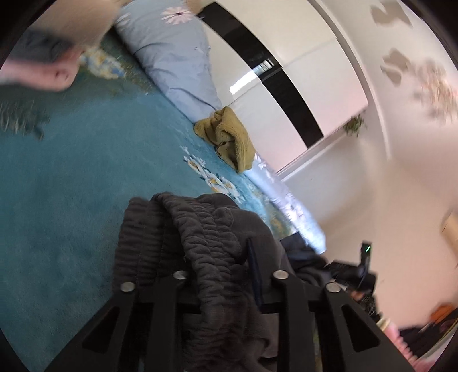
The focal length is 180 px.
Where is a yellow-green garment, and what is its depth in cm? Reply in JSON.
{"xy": [223, 129], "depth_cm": 48.2}
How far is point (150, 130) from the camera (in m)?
0.310
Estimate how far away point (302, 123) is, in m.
1.802
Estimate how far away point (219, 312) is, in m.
0.065
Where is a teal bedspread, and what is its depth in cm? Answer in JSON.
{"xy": [115, 142], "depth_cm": 20.0}
